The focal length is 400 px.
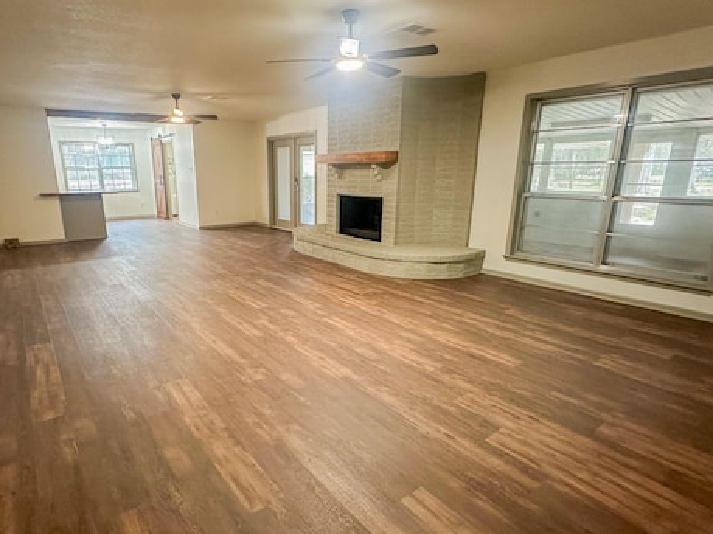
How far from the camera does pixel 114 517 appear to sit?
1506mm

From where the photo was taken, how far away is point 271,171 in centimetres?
926

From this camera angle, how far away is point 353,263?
591cm

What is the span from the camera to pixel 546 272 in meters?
5.29

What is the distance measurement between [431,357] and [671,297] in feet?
9.33

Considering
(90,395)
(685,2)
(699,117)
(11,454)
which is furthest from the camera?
(699,117)

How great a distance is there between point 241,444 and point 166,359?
1205mm

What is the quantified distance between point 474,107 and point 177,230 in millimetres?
6535

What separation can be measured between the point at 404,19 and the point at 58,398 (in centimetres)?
377

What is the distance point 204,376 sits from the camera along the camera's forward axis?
265cm

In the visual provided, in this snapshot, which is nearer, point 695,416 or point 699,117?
point 695,416

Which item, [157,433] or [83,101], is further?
[83,101]

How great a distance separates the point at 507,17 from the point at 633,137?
2.10 m

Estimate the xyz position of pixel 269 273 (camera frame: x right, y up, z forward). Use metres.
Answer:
(-1.25, -0.11, 5.45)

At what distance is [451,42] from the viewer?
405cm

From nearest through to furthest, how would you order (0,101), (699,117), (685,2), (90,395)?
1. (90,395)
2. (685,2)
3. (699,117)
4. (0,101)

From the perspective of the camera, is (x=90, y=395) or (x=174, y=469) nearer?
(x=174, y=469)

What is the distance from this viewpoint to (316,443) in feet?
6.87

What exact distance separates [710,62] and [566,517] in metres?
4.20

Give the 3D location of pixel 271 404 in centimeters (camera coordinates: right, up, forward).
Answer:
(-55, -86, 240)

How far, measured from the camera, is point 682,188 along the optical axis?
440 cm

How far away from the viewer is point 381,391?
8.67 ft

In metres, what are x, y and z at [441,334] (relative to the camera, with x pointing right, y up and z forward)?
(0.71, -0.61, 3.64)
